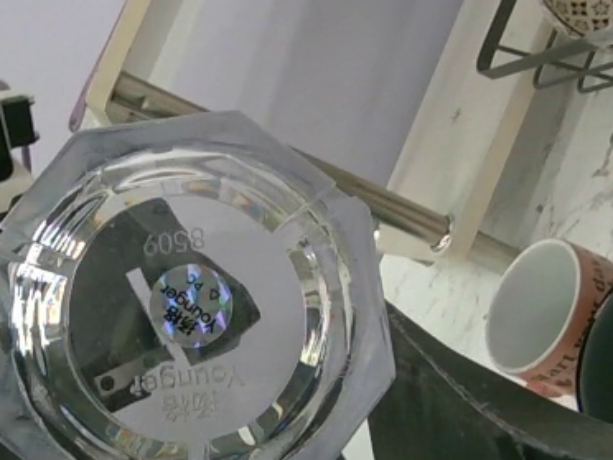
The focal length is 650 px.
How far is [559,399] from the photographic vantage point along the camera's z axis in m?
0.33

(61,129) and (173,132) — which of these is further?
(61,129)

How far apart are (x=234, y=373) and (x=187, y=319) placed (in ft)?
0.04

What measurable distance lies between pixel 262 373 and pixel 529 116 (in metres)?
0.56

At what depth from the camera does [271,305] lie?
0.325ft

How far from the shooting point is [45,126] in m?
0.76

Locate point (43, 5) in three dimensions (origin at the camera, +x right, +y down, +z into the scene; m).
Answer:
(-0.323, -0.277, 0.751)

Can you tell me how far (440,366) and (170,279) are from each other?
0.04 metres

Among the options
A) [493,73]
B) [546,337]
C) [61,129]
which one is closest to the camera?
[546,337]

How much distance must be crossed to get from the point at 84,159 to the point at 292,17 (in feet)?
2.52

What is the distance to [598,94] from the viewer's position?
0.51m

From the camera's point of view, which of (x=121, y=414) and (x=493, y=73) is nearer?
(x=121, y=414)

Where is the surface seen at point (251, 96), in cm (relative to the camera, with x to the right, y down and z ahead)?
(-7.2, -17.0, 81.8)

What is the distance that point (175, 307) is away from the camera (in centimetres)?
9.8

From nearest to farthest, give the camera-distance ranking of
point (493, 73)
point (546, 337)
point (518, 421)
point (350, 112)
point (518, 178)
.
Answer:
1. point (518, 421)
2. point (546, 337)
3. point (493, 73)
4. point (518, 178)
5. point (350, 112)

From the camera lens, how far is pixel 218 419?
9.7cm

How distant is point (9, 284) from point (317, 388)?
0.05 meters

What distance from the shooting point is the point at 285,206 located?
0.329 ft

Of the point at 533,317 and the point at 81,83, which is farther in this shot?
the point at 81,83

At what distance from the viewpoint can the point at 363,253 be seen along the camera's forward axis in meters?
0.10

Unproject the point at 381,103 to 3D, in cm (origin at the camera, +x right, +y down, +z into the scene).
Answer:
(9.5, -16.5, 85.4)

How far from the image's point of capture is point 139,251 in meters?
0.10

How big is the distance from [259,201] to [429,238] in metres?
0.41
